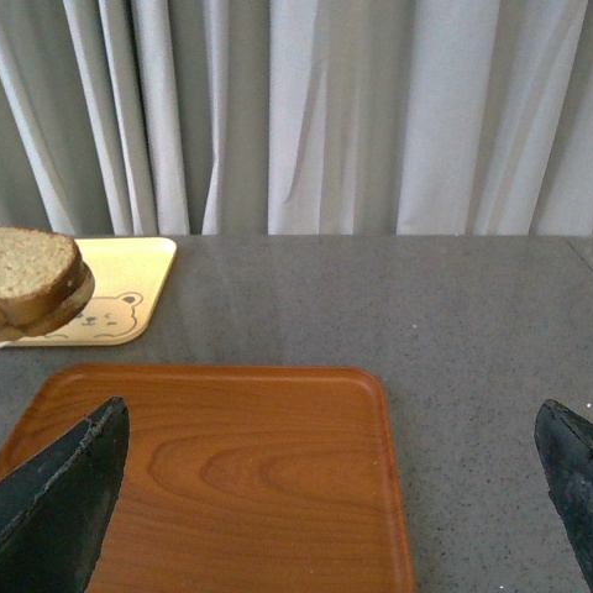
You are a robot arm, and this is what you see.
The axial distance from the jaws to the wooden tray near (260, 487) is 0.169 meters.
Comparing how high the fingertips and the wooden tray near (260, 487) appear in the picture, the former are higher.
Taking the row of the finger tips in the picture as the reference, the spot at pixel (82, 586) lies below it.
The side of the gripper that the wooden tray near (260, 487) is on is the left.
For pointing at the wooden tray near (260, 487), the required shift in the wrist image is down.
